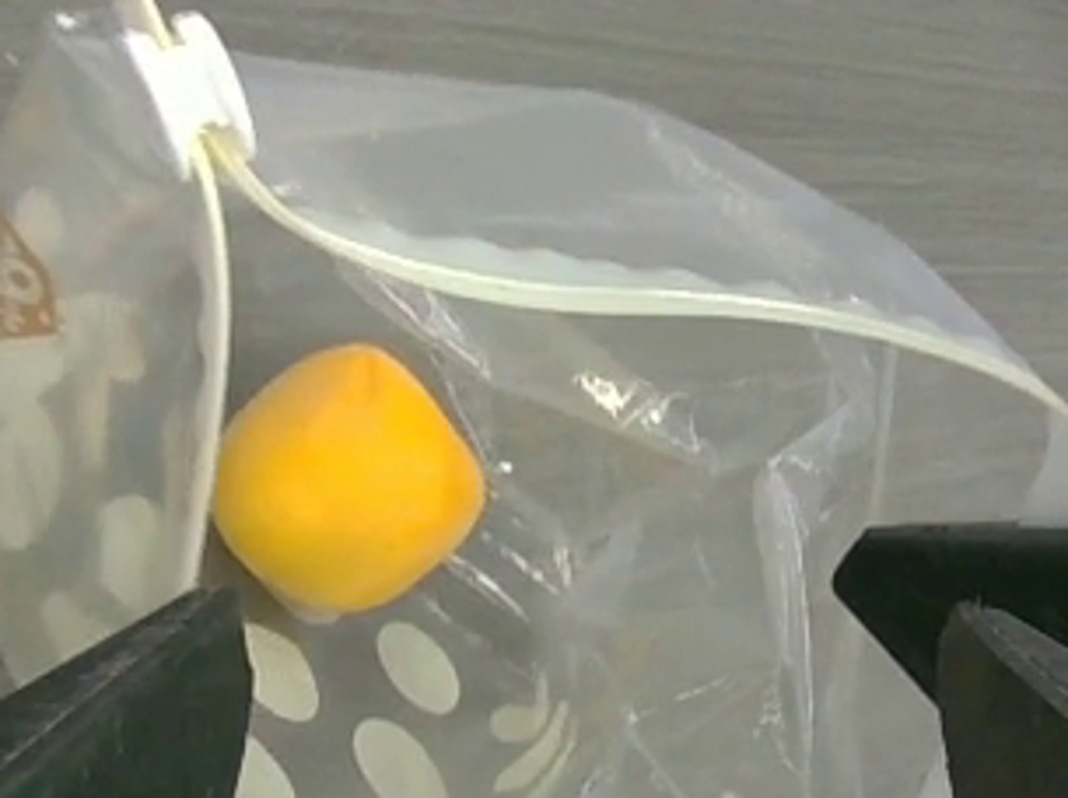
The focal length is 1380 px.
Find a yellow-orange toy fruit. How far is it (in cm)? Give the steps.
Position in the image: (348, 491)
Edge pixels: (262, 388), (418, 578)
Apparent size = √((418 - 262)² + (578 - 388)²) = 246 px
Physical size ≈ 6.1 cm
Distance = focal length · physical size / apparent size = 1380 · 6.1 / 246 = 34.2 cm
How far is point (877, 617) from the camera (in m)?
0.222
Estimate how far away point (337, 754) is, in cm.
36.2
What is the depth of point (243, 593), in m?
0.359
